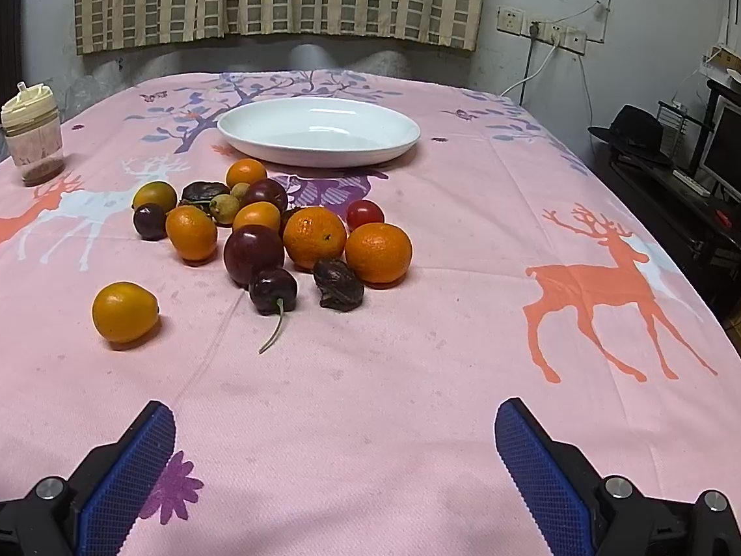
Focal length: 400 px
<question>If the orange fruit at 378,251 had been mistakenly moved to exactly where the dark fruit at 252,249 is, which way would it need to go back in the image, right or left? Answer in JSON.</question>
<answer>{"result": "right"}</answer>
<question>Suppose the dark fruit at 252,249 is centered in the frame; which way should the camera turn to center the orange deer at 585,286 instead, left or right? Answer in JSON.</question>
<answer>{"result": "right"}</answer>
<question>If the orange deer were moved halfway toward the orange fruit at 378,251, would it then be left of the orange fruit at 378,251 in the camera's view? Answer in JSON.</question>
<answer>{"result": "no"}</answer>
